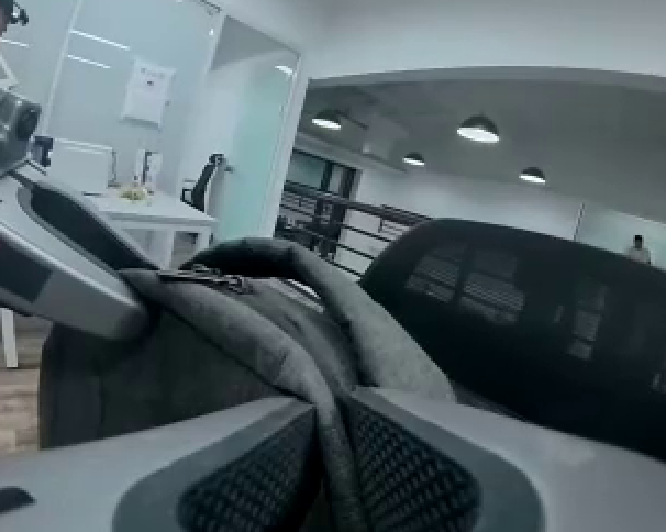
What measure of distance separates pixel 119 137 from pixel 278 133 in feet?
5.08

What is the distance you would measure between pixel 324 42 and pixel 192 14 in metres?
1.45

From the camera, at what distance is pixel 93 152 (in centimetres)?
143.4

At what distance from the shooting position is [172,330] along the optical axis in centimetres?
14.8

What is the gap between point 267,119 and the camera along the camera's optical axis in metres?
3.36

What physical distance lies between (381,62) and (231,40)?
150.6 centimetres

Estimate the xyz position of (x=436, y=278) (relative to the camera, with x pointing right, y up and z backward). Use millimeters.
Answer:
(108, -14, -339)

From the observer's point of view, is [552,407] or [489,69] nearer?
[552,407]

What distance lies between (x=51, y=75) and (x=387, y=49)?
270.2 cm

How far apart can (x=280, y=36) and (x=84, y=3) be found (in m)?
1.78

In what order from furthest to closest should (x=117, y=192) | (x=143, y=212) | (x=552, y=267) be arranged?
(x=117, y=192)
(x=143, y=212)
(x=552, y=267)

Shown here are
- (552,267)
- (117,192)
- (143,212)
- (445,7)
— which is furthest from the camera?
(445,7)

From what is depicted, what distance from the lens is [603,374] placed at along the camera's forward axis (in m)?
0.23

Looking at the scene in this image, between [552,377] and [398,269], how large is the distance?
0.18 meters

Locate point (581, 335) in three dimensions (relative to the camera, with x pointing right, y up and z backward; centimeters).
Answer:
(21.3, -6.4, -24.7)

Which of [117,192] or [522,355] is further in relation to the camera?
[117,192]

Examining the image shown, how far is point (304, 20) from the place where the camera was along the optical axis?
9.425 feet

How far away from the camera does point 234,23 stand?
250.8 centimetres

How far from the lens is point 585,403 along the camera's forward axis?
235mm

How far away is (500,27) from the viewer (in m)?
1.86

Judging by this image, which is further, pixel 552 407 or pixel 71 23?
pixel 71 23

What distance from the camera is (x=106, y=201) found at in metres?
1.46

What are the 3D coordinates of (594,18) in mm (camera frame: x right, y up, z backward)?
(1651, 1512, -1414)
